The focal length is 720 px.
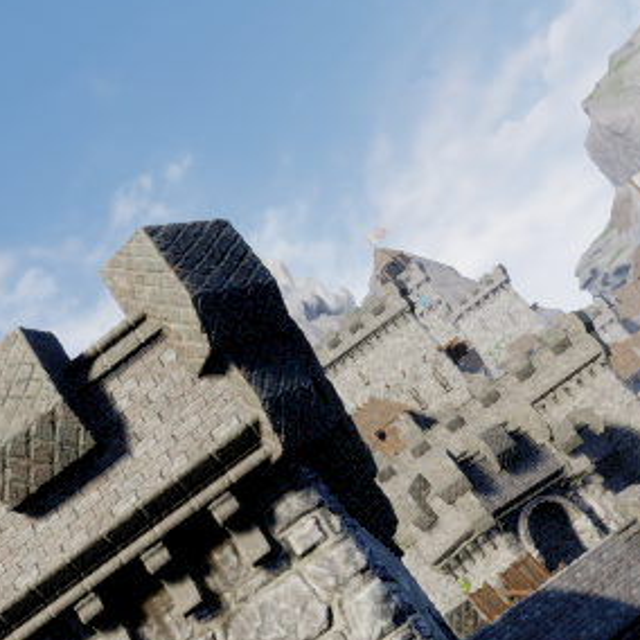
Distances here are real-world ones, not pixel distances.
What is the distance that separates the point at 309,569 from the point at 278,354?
260cm

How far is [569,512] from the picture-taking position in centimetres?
3134

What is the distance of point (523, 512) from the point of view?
30.4 metres

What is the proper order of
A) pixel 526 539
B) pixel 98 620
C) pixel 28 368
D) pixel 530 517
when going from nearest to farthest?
1. pixel 98 620
2. pixel 28 368
3. pixel 526 539
4. pixel 530 517

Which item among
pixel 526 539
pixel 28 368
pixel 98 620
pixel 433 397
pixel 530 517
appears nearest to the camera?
pixel 98 620

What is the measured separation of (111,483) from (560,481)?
2743cm

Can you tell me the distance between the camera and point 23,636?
776 cm

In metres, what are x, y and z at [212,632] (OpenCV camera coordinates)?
(-1.25, 3.62, 7.80)

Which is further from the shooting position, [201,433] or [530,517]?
[530,517]

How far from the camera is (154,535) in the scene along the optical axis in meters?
7.96

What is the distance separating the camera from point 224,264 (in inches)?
355

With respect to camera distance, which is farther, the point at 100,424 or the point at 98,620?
the point at 100,424

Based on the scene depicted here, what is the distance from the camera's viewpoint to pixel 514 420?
3318cm

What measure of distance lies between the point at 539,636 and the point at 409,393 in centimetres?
4338

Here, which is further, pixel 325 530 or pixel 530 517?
pixel 530 517

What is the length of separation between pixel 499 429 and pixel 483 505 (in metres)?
3.82

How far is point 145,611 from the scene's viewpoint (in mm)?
8030

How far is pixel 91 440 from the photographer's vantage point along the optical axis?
8176 millimetres

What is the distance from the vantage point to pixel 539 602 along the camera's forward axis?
75.5ft

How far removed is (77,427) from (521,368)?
1829 inches

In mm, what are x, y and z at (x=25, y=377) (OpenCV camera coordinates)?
(-3509, 707, 8403)

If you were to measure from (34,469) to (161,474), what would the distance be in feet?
4.91

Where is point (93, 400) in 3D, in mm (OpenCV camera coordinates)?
(-2796, 1008, 8683)
